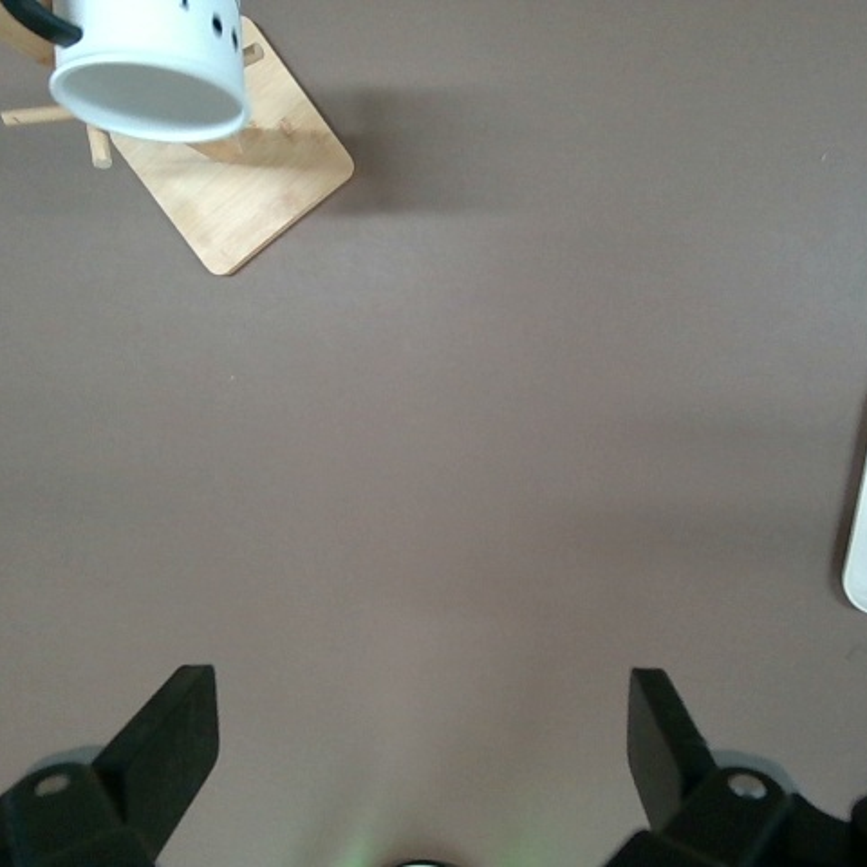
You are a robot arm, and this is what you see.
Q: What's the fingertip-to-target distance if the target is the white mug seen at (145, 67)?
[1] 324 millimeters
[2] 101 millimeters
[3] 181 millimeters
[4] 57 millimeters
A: [1] 324 millimeters
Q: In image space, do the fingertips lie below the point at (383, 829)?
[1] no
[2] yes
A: [1] no
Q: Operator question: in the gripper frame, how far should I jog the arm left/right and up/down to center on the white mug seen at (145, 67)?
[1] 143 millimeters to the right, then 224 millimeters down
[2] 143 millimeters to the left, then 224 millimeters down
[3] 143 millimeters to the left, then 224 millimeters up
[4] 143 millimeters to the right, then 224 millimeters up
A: [3] 143 millimeters to the left, then 224 millimeters up
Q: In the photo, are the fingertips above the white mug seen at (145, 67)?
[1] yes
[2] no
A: [2] no
